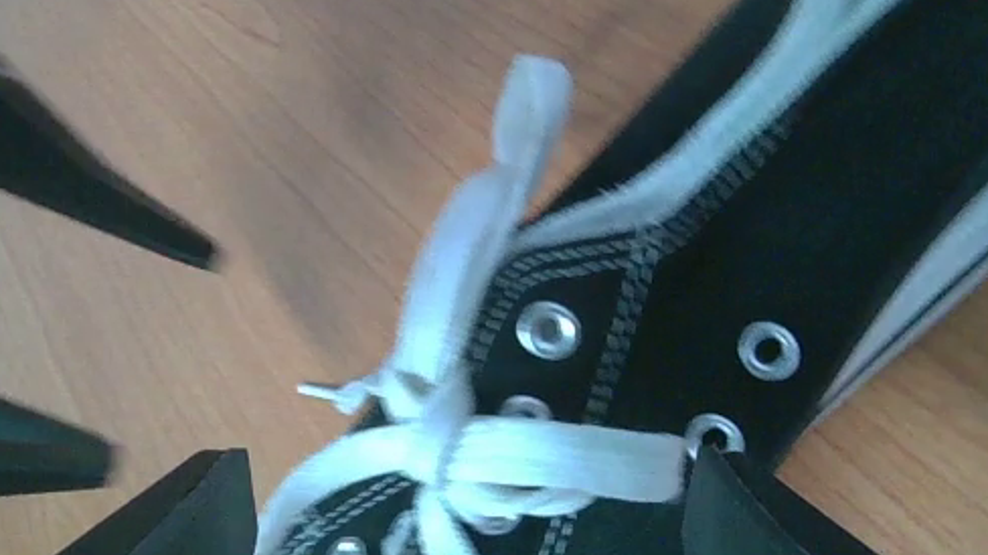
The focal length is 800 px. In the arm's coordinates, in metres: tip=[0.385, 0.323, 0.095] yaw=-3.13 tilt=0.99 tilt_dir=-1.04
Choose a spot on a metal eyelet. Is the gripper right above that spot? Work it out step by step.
Metal eyelet: pixel (547, 329)
Where the gripper would land: (578, 496)
Gap right in the image: about -0.009 m
Gap up in the image: about 0.027 m
Image right, in the arm's axes = (cos(yaw), sin(yaw)) = (cos(-3.13), sin(-3.13)) = (-1.000, -0.012)
Image up, in the arm's axes = (-sin(yaw), cos(yaw)) = (0.012, -1.000)
Move = gap right * image right + gap up * image up = -0.009 * (-1.000, -0.012) + 0.027 * (0.012, -1.000) = (0.009, -0.027) m
Target = tip + move = (0.385, 0.323) + (0.009, -0.027) = (0.394, 0.296) m
Distance to move = sqrt(0.009^2 + (-0.027)^2) = 0.028 m
Lined up (within 0.02 m)? 0.028 >= 0.02, so no
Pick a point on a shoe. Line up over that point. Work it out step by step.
Shoe: pixel (889, 112)
Where the gripper would land: (578, 496)
Gap right in the image: about 0.047 m
Gap up in the image: about 0.055 m
Image right, in the arm's axes = (cos(yaw), sin(yaw)) = (cos(-3.13), sin(-3.13)) = (-1.000, -0.012)
Image up, in the arm's axes = (-sin(yaw), cos(yaw)) = (0.012, -1.000)
Move = gap right * image right + gap up * image up = 0.047 * (-1.000, -0.012) + 0.055 * (0.012, -1.000) = (-0.046, -0.056) m
Target = tip + move = (0.385, 0.323) + (-0.046, -0.056) = (0.339, 0.267) m
Distance to move = sqrt((-0.046)^2 + (-0.056)^2) = 0.072 m
Lined up before the move (within 0.02 m)? 0.072 >= 0.02, so no
